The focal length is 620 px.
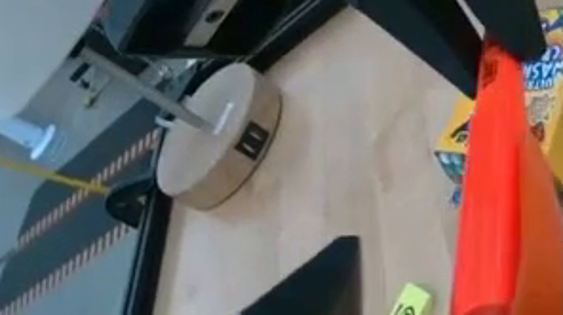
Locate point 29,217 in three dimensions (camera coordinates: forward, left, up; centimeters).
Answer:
(413.7, 151.7, -37.1)

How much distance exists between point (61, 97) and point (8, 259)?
1544 millimetres

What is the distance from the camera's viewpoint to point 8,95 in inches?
18.76

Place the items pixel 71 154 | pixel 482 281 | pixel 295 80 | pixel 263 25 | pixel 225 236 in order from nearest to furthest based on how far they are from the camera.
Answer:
pixel 482 281, pixel 263 25, pixel 225 236, pixel 295 80, pixel 71 154

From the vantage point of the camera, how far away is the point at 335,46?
21.43 inches

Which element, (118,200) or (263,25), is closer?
(263,25)

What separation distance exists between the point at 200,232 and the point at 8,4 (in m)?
0.231

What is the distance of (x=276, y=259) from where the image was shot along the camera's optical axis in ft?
1.487

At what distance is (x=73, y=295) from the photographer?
9.874ft

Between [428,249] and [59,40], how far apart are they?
292 mm

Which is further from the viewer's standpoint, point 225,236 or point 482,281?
point 225,236

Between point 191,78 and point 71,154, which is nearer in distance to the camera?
point 191,78

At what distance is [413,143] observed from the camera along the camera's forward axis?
15.68 inches

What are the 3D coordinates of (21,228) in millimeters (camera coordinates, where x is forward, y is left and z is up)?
(4143, 1563, -442)

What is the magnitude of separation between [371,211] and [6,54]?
0.271m

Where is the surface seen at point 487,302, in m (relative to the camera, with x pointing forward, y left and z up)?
(0.075, -0.026, -0.019)

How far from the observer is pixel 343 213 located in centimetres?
42.0

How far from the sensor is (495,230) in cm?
8.5

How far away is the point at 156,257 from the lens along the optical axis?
0.591m

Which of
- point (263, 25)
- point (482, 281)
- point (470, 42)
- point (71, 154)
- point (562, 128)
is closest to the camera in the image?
point (482, 281)

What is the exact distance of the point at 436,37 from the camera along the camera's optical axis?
0.138 m

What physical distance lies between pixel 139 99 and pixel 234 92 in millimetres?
3313

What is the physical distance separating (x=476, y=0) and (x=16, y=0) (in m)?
0.390
